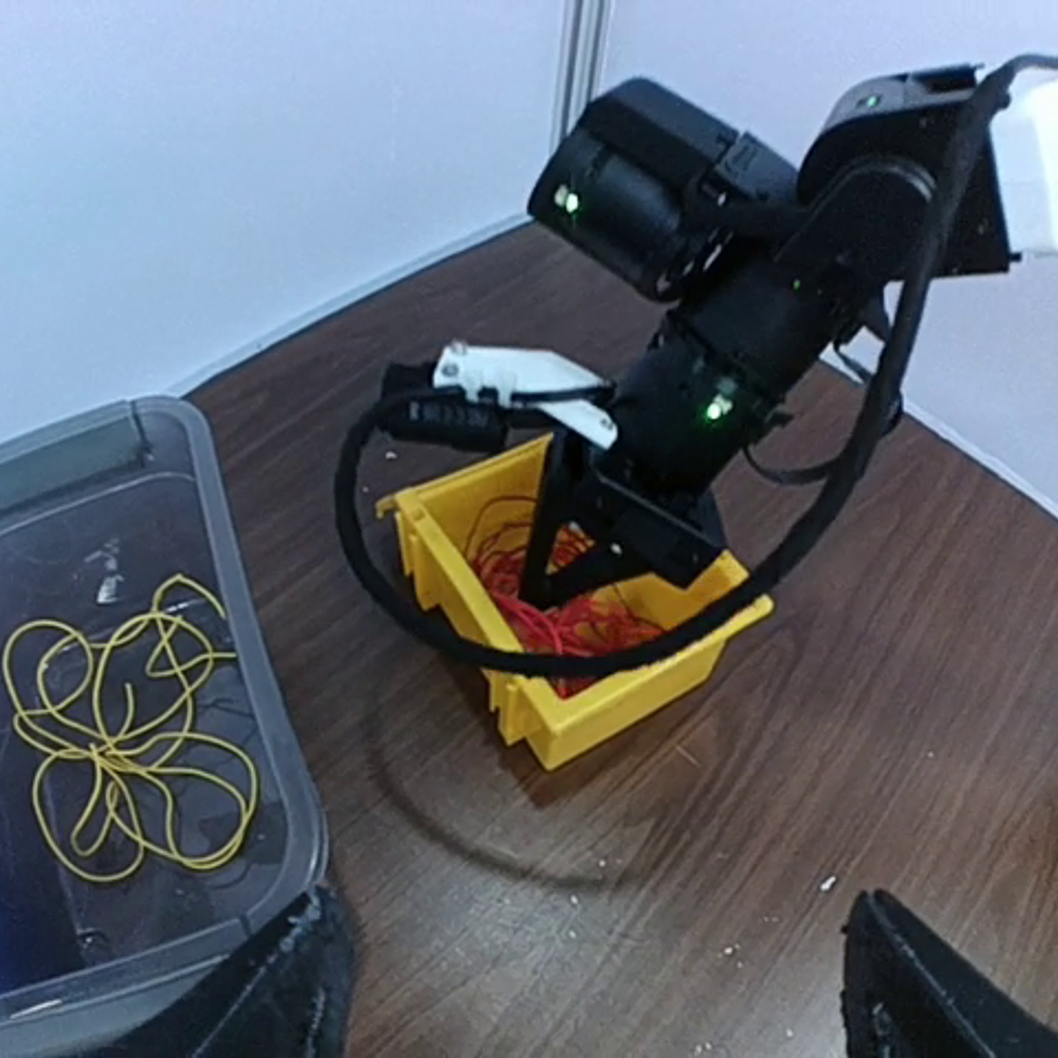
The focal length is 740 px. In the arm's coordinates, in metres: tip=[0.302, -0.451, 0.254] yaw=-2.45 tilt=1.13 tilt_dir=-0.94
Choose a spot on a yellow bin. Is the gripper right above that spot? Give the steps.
Yellow bin: at (426, 545)
Going straight down, the gripper lands at: (531, 1027)
Error right in the picture ≈ -0.060 m
Error up in the picture ≈ 0.196 m
Picture right, in the arm's axes = (cos(yaw), sin(yaw)) = (cos(-2.45), sin(-2.45)) = (-0.770, -0.638)
Picture up, in the arm's axes = (-sin(yaw), cos(yaw)) = (0.638, -0.770)
Move = error right × picture right + error up × picture up = -0.060 × (-0.770, -0.638) + 0.196 × (0.638, -0.770) = (0.171, -0.113) m
New position = tip + move = (0.302, -0.451) + (0.171, -0.113) = (0.473, -0.564) m
Length of the move = √(0.171² + (-0.113)²) = 0.205 m
Lined up (within 0.02 m)? 0.205 ≥ 0.02, so no
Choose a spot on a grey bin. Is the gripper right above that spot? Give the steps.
Grey bin: at (20, 957)
Going straight down, the gripper lands at: (531, 1027)
Error right in the picture ≈ -0.203 m
Error up in the picture ≈ -0.013 m (measured parallel to the ground, though from here the point appears above the landing spot)
Picture right, in the arm's axes = (cos(yaw), sin(yaw)) = (cos(-2.45), sin(-2.45)) = (-0.770, -0.638)
Picture up, in the arm's axes = (-sin(yaw), cos(yaw)) = (0.638, -0.770)
Move = error right × picture right + error up × picture up = -0.203 × (-0.770, -0.638) + (-0.013) × (0.638, -0.770) = (0.148, 0.140) m
New position = tip + move = (0.302, -0.451) + (0.148, 0.140) = (0.450, -0.311) m
Length of the move = √(0.148² + 0.140²) = 0.204 m
Lined up (within 0.02 m)? 0.204 ≥ 0.02, so no
